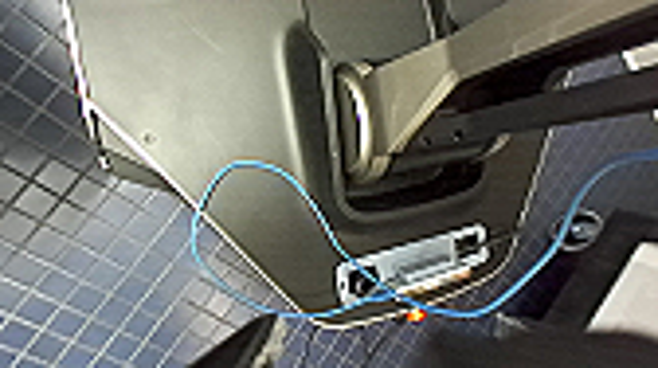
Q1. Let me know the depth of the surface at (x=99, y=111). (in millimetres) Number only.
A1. 319

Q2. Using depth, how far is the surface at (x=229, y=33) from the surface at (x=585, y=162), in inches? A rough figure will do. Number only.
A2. 40

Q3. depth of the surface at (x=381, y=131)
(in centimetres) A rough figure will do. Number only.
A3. 31

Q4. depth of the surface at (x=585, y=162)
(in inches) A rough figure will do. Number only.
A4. 38

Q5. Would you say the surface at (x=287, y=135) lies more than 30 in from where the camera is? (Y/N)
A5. N

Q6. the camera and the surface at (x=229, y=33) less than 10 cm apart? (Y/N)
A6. N

